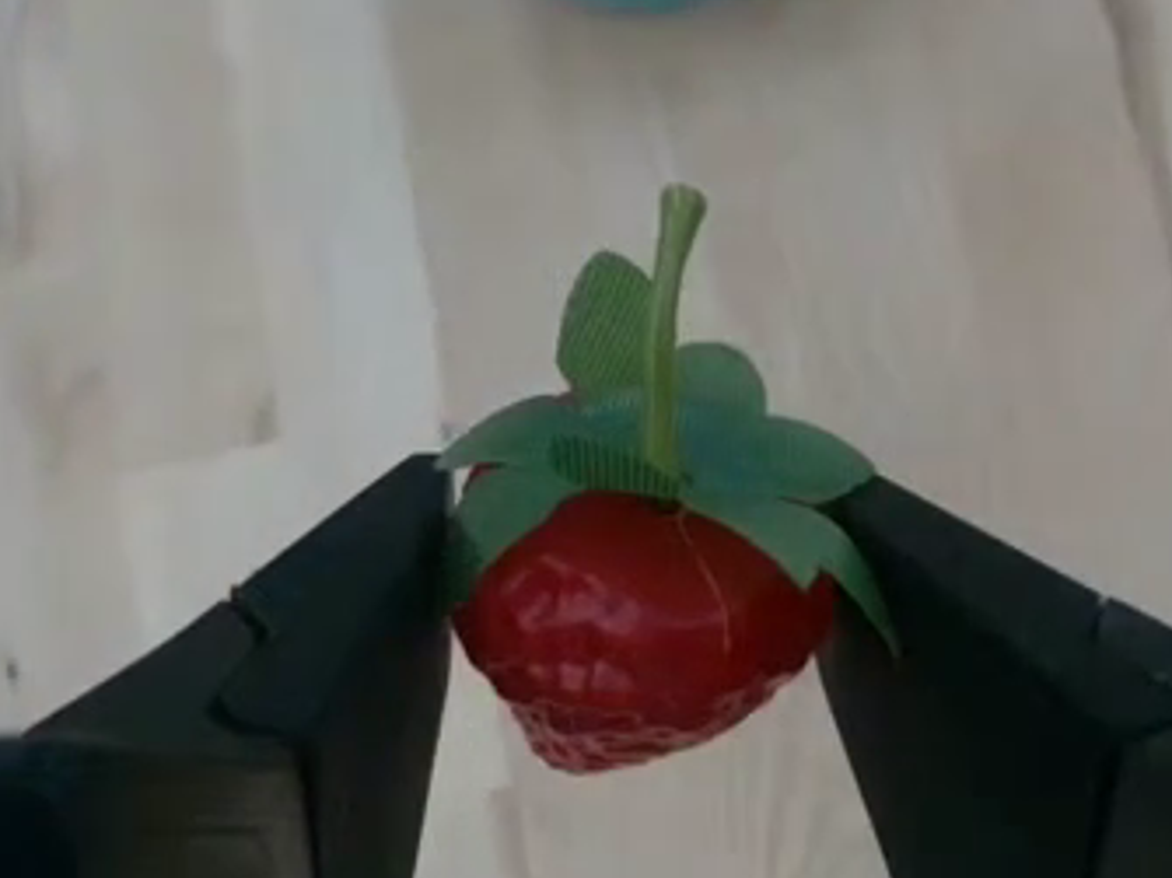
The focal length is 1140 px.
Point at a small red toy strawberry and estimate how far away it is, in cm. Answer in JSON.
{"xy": [652, 564], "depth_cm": 8.2}
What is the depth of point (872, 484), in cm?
9.9
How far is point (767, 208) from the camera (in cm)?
29.1
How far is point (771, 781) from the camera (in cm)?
27.5
